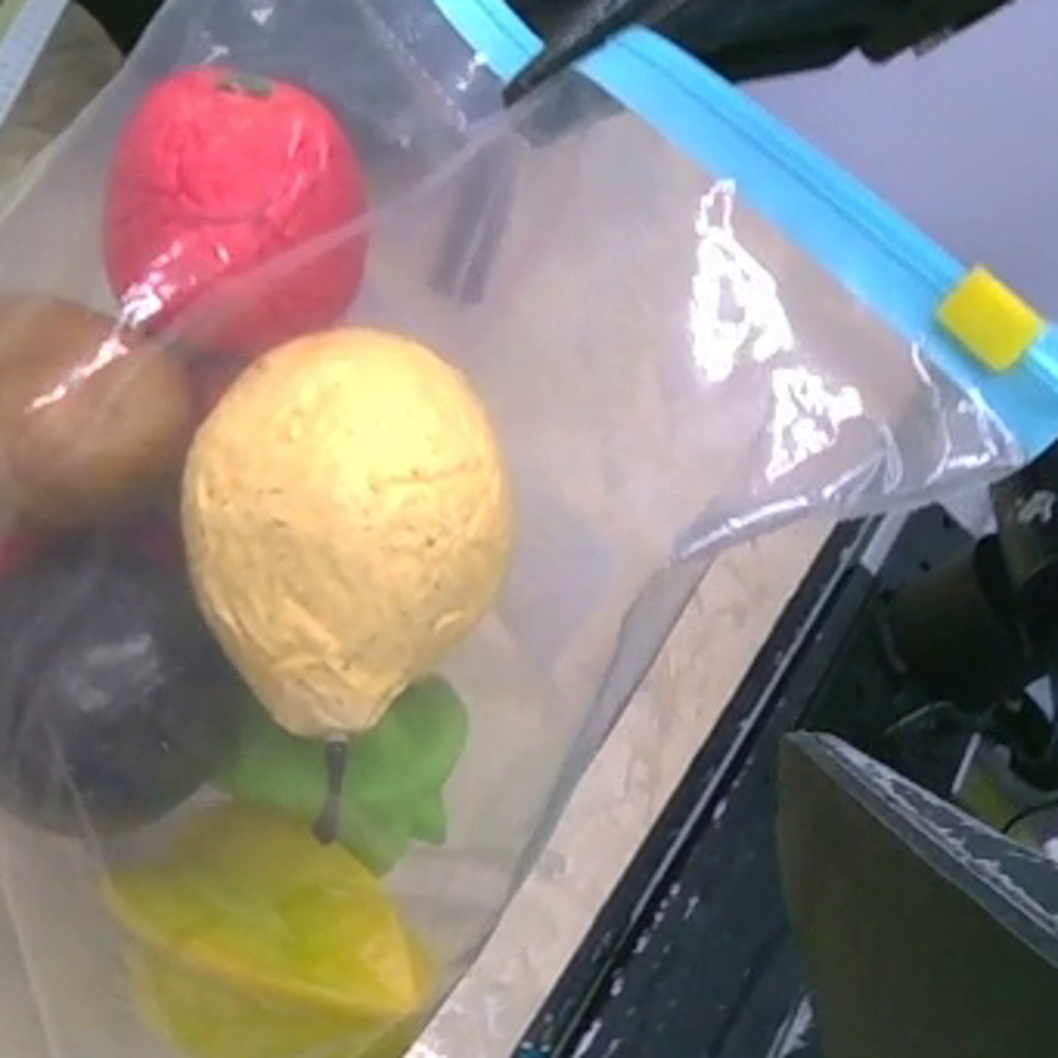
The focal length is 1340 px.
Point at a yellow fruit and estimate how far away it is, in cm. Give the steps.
Location: (342, 466)
Edge pixels: (249, 370), (442, 659)
Span in the image = √((442 - 249)² + (659 - 370)²) = 348 px
Actual span ≈ 7.2 cm
Distance from the camera = focal length · actual span / span in the image = 1340 · 7.2 / 348 = 27.7 cm
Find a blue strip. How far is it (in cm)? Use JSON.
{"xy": [901, 274], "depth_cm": 21.1}
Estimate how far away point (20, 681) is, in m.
0.289
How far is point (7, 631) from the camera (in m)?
0.290
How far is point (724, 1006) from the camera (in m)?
0.454
